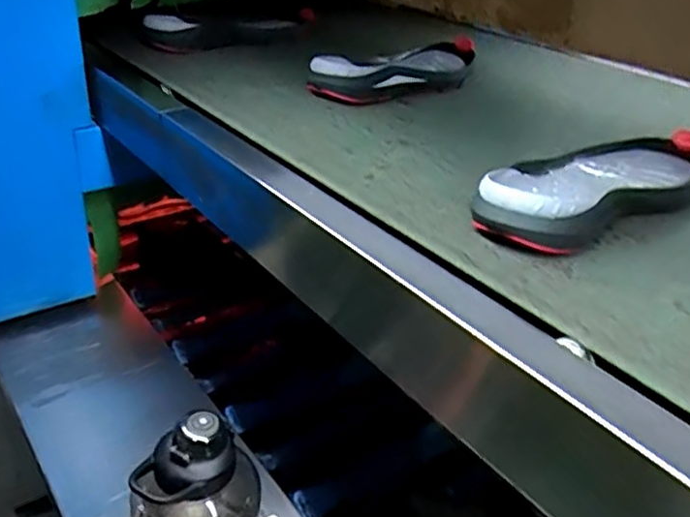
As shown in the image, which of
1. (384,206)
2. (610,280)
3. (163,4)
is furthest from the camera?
(163,4)

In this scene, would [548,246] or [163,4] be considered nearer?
[548,246]

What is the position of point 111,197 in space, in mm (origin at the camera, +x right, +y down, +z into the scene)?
(-378, -98, 1059)

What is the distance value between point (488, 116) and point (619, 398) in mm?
458

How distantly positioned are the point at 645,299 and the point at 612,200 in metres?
0.10

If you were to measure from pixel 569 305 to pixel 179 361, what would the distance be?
76.9 centimetres

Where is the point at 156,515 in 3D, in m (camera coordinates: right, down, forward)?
(-0.182, 0.248, 0.632)

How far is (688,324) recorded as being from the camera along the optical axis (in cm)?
47.3

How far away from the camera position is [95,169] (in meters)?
0.99

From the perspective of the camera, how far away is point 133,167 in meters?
1.00

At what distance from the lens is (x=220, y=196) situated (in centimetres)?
69.4

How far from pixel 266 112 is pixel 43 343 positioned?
52.0 cm

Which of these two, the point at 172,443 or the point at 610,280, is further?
the point at 172,443

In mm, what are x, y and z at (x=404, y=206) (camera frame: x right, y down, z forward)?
(54, -47, 601)

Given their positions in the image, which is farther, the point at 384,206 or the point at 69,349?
the point at 69,349

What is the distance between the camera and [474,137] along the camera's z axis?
75.8 cm

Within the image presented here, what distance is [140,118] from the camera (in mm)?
811

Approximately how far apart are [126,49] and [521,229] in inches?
25.69

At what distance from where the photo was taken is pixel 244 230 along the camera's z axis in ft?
2.29

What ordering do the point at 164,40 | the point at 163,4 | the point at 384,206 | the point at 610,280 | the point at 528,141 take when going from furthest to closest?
the point at 163,4 → the point at 164,40 → the point at 528,141 → the point at 384,206 → the point at 610,280

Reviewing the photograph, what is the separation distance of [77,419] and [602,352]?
727 millimetres

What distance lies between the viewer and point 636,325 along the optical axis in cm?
46.7

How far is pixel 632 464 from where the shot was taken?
597mm
